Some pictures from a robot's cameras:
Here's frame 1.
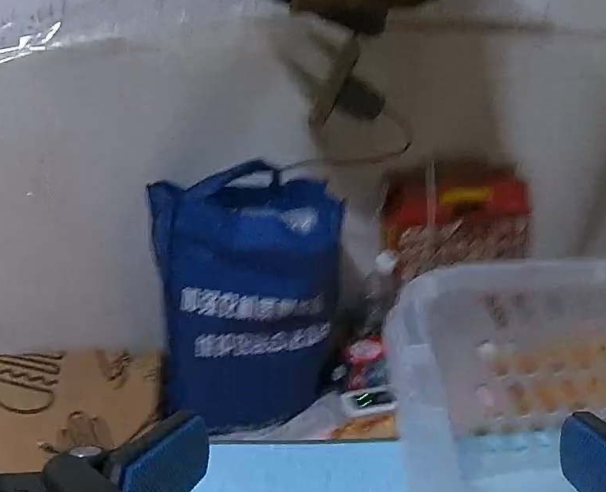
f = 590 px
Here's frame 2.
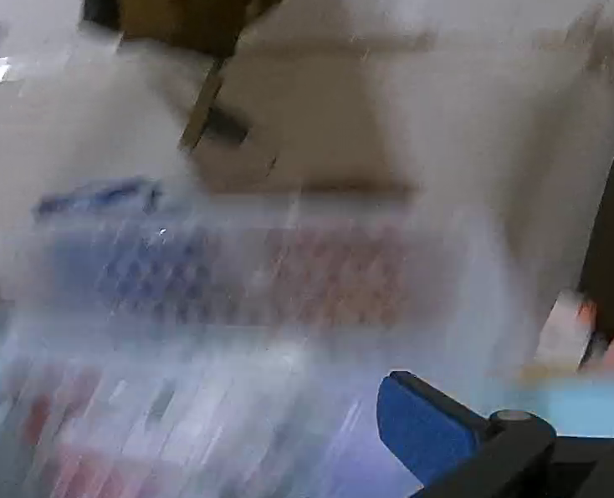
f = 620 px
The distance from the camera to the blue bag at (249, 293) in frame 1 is 74.6 centimetres.
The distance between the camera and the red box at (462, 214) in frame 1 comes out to 93.1 centimetres.
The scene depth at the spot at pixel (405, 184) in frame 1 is 92.7 centimetres.
